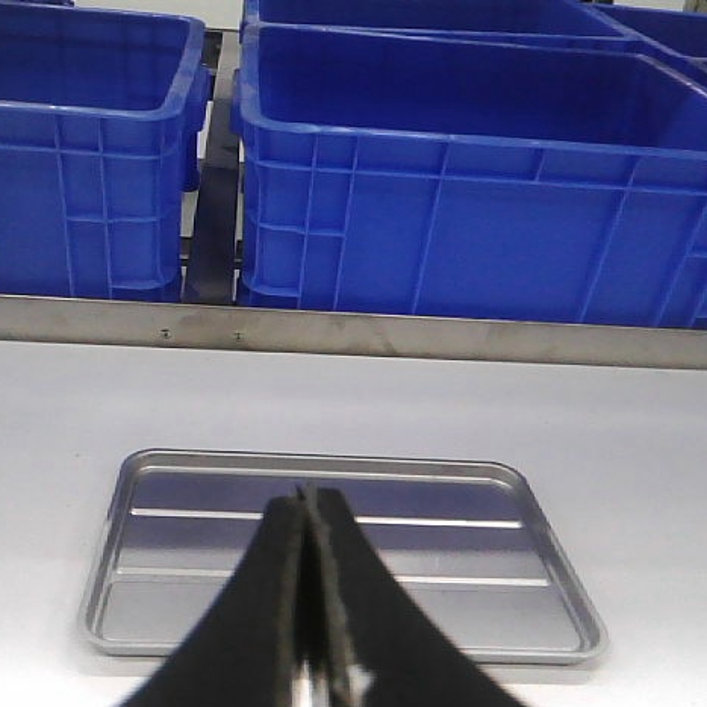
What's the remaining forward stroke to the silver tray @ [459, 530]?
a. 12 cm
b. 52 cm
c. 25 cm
c.
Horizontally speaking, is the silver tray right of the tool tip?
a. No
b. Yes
b.
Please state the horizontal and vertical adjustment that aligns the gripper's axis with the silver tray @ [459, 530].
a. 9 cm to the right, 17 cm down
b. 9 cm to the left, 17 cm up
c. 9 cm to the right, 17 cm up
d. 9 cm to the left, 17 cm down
a.
